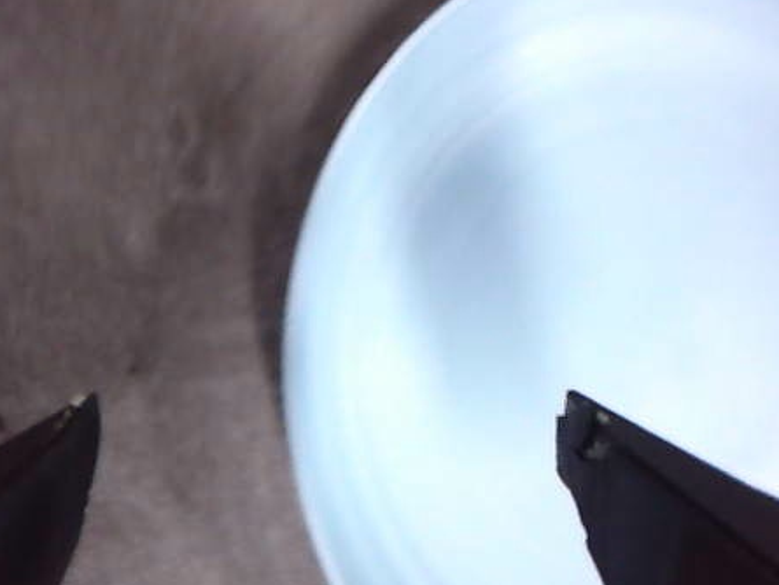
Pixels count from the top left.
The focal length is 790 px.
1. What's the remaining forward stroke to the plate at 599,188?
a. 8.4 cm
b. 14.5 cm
a.
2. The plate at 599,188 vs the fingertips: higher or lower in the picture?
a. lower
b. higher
b.
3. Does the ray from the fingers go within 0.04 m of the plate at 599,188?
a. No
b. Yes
a.
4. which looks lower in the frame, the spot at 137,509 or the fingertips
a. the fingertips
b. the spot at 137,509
b.
